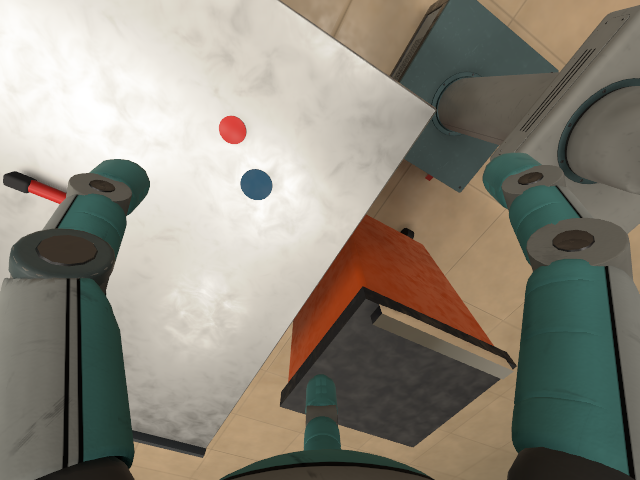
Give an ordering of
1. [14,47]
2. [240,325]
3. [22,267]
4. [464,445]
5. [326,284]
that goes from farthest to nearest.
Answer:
[464,445]
[326,284]
[240,325]
[14,47]
[22,267]

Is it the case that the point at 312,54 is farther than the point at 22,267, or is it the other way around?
the point at 312,54

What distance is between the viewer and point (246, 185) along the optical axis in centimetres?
62.9

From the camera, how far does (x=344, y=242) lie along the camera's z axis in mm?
706

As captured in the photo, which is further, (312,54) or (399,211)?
(399,211)

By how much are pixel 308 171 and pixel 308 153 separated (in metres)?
0.04

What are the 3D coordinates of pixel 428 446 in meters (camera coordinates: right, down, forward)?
(1.007, 1.917, 2.657)

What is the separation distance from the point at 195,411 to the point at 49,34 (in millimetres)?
1095

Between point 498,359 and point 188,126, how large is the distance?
965 millimetres

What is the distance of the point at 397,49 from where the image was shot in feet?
3.91

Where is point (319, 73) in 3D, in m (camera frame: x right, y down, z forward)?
(-0.001, -0.311, 0.535)

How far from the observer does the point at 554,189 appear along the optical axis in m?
0.10

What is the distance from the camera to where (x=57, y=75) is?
52.7cm

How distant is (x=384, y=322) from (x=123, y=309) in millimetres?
704

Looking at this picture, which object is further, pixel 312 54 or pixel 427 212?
pixel 427 212

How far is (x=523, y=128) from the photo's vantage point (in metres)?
0.53

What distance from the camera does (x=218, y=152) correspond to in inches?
23.55

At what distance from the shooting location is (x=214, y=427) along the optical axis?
1.06m

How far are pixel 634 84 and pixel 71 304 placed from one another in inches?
29.01

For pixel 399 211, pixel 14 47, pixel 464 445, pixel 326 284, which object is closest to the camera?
pixel 14 47

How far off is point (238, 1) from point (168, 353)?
0.91 meters

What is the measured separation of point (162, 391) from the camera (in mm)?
958

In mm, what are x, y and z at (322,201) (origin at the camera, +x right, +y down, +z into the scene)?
(6, -88, 654)
